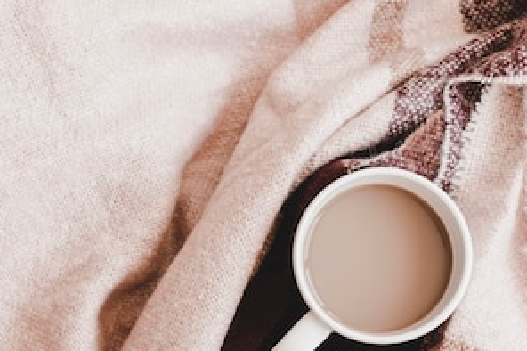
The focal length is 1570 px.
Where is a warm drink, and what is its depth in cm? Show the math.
Position in the image: (378, 259)
Edges: (353, 189), (405, 328)
Apparent span = √((405 - 353)² + (328 - 189)²) = 148 px
True span ≈ 7.2 cm
Depth = focal length × true span / apparent span = 1570 × 7.2 / 148 = 76.4 cm
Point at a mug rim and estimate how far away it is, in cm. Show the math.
Position in the image: (444, 218)
Edges: (292, 244), (470, 257)
Apparent span = √((470 - 292)² + (257 - 244)²) = 178 px
True span ≈ 8.5 cm
Depth = focal length × true span / apparent span = 1570 × 8.5 / 178 = 75.0 cm
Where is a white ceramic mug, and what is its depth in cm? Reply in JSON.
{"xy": [374, 262], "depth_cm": 76.4}
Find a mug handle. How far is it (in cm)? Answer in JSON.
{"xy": [298, 342], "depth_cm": 73.1}
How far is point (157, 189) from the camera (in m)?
0.792
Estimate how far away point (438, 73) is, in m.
0.777
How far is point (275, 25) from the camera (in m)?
0.821
